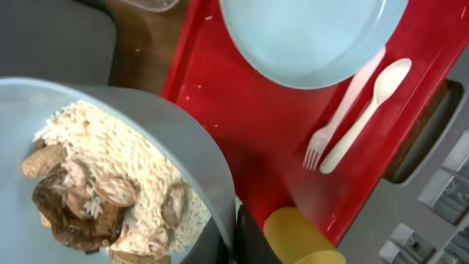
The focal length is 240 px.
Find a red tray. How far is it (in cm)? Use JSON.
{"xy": [261, 117], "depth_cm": 25.7}
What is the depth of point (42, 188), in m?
0.107
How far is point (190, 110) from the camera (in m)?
0.235
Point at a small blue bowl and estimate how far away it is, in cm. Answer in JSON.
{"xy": [308, 41], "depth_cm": 23.5}
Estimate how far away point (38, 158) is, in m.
0.102
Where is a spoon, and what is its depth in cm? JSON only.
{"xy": [390, 79], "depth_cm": 26.7}
